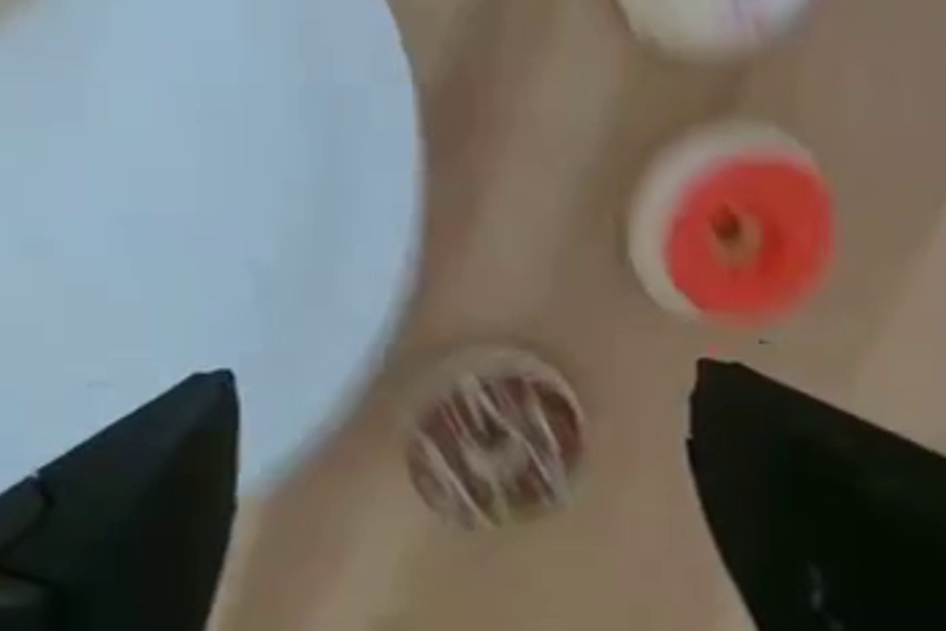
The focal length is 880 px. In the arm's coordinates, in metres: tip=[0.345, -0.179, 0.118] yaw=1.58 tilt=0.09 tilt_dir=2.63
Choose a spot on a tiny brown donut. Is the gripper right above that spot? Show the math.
Tiny brown donut: at (497, 440)
Where the gripper would land: (400, 197)
Offset right in the picture: about 0.027 m
Offset up in the picture: about -0.071 m
Picture right, in the arm's axes = (cos(yaw), sin(yaw)) = (cos(1.58), sin(1.58)) = (-0.009, 1.000)
Picture up, in the arm's axes = (-sin(yaw), cos(yaw)) = (-1.000, -0.009)
Move = offset right * picture right + offset up * picture up = 0.027 * (-0.009, 1.000) + (-0.071) * (-1.000, -0.009) = (0.071, 0.028) m
Target = tip + move = (0.345, -0.179) + (0.071, 0.028) = (0.416, -0.151) m
Length of the move = sqrt(0.071^2 + 0.028^2) = 0.076 m
Lined up (within 0.02 m)? 0.076 >= 0.02, so no
